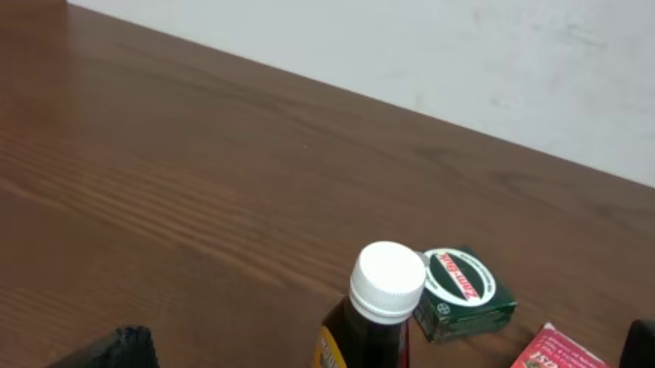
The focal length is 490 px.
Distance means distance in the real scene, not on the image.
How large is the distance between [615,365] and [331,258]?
21.3cm

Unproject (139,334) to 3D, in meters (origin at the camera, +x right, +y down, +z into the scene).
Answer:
(-0.034, 0.028, 0.094)

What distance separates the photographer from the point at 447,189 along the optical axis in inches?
18.72

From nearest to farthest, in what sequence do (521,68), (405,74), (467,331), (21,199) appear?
(467,331), (21,199), (521,68), (405,74)

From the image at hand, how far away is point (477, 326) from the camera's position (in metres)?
0.32

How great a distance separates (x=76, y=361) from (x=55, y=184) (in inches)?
13.49

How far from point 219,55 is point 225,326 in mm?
430

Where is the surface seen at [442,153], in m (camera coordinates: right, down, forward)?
(0.129, -0.034, 0.535)

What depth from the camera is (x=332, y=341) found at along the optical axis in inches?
8.63

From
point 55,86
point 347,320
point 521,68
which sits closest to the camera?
point 347,320

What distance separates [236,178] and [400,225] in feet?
0.48

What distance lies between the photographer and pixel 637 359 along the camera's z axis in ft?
0.28

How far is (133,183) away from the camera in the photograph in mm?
399

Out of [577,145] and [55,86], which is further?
[577,145]

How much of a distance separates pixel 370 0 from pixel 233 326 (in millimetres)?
409

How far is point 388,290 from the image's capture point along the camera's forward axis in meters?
0.19

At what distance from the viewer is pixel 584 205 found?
0.50 m

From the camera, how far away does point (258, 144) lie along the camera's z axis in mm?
481

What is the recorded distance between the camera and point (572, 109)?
1.787 ft

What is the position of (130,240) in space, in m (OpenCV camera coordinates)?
(-0.132, 0.038, 0.347)

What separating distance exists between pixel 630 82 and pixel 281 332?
46.5cm

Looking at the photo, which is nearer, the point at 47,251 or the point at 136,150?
the point at 47,251

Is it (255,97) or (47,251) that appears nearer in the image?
(47,251)
